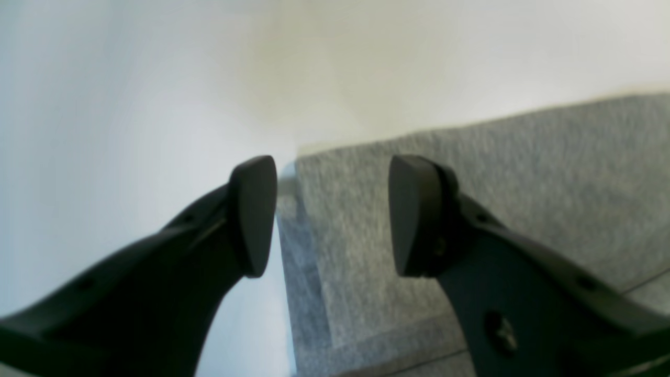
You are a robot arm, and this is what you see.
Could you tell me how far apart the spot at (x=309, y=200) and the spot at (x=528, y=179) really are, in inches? Roughly 5.1 inches.
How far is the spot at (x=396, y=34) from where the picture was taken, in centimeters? The camera is 18.4 centimeters from the spot at (x=396, y=34).
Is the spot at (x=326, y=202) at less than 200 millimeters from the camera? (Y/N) Y
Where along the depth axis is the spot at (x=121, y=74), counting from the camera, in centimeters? Close to 17.2 centimeters.
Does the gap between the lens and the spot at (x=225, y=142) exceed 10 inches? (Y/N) N
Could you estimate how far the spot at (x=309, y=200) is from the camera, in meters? I'd say 0.152 meters.
